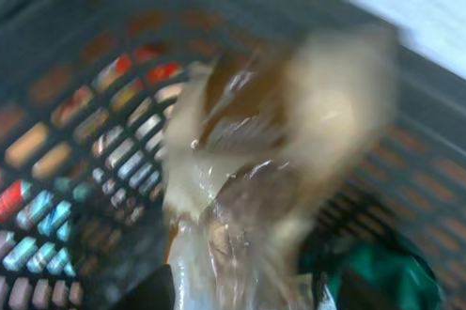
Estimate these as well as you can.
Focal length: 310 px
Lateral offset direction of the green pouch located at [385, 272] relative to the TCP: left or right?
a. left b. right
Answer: b
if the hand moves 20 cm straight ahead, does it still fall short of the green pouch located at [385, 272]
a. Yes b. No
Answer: b
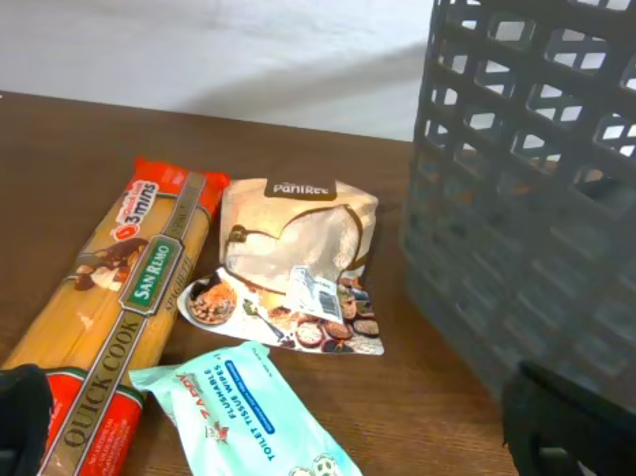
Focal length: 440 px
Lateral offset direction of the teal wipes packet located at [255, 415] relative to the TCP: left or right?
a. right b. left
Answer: b
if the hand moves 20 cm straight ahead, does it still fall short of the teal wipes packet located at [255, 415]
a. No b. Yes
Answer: a
